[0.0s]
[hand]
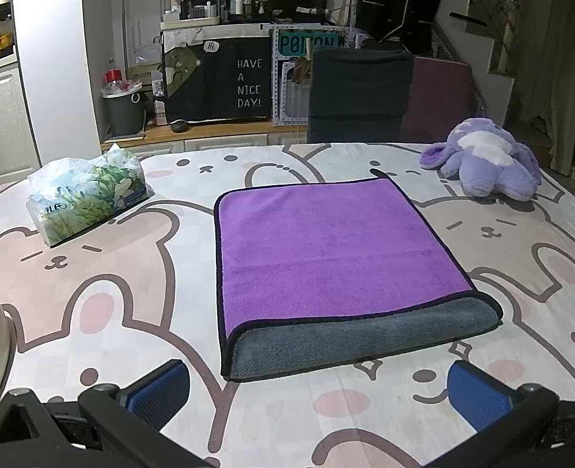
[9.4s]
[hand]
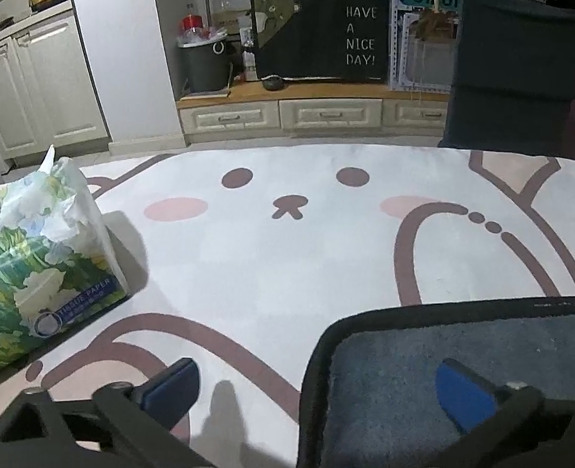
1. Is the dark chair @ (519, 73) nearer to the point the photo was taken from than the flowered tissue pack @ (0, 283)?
No.
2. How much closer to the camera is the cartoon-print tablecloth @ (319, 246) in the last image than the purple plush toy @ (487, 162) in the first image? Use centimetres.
35.6 centimetres.
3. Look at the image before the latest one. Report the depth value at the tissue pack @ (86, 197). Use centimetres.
49.6 centimetres.
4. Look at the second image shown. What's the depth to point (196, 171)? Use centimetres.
31.5 centimetres.
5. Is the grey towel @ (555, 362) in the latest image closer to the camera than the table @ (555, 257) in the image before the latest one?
Yes.
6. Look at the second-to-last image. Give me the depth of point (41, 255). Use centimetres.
47.7 centimetres.
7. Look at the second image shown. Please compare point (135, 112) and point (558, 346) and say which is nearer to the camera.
Point (558, 346).
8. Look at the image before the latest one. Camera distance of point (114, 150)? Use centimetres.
55.1 centimetres.
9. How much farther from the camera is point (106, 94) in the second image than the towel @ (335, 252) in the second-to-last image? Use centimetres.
130.7 centimetres.
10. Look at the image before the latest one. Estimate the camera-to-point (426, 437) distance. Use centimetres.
28.2 centimetres.
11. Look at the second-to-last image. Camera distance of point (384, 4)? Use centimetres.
179.9 centimetres.
